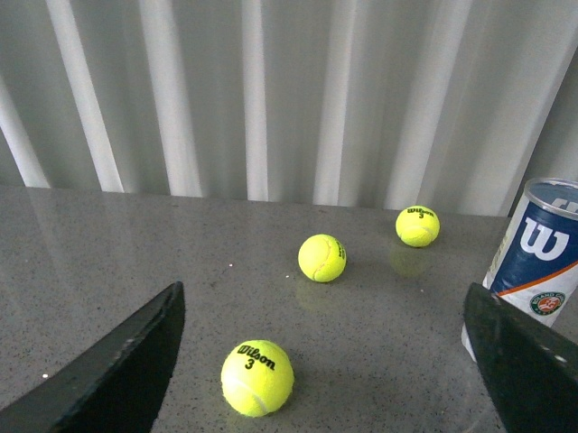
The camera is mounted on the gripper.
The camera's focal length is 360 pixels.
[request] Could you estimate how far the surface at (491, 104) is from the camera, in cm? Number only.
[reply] 60.7
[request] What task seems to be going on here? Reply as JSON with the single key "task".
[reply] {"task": "picking up tennis balls, possibly to put them in the can"}
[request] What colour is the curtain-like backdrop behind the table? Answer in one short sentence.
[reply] The backdrop is grey.
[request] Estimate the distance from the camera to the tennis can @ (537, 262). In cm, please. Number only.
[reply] 31.4
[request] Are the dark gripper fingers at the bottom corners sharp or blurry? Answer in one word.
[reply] Blurry
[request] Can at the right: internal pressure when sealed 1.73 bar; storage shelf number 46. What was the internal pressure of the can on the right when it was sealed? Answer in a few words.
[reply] 1.73 bar
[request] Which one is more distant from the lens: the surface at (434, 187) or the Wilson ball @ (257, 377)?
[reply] surface at (434, 187)
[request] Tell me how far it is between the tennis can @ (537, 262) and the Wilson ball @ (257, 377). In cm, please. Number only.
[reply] 26.5
